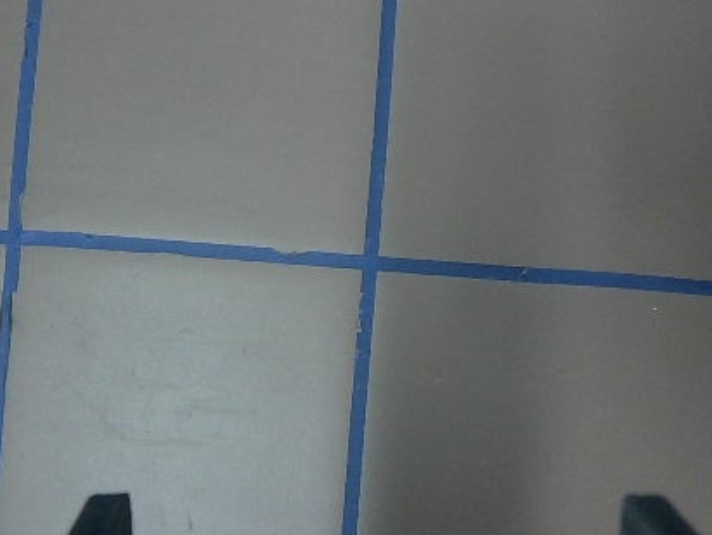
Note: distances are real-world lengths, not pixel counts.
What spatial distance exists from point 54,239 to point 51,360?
0.265ft

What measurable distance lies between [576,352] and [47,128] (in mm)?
381

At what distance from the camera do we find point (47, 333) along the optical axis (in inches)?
20.78

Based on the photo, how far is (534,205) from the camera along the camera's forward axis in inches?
21.13

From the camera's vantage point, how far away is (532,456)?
0.538 metres

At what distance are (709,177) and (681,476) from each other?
0.196 meters

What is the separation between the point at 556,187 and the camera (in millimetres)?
537

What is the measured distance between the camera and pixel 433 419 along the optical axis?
536 mm

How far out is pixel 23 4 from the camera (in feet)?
1.722

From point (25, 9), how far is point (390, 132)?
26.1 centimetres

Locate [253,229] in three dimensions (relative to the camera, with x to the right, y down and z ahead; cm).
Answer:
(-6.8, -2.5, 53.1)

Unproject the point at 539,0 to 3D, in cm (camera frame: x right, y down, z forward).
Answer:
(12.2, -17.8, 53.6)

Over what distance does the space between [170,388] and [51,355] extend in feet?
0.273

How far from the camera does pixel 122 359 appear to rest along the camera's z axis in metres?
0.530

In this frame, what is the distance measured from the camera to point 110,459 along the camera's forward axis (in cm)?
53.0

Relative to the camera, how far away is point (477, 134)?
53.5 centimetres

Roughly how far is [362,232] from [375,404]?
113 mm

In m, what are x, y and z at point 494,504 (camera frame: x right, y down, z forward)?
(0.090, 0.154, 0.538)
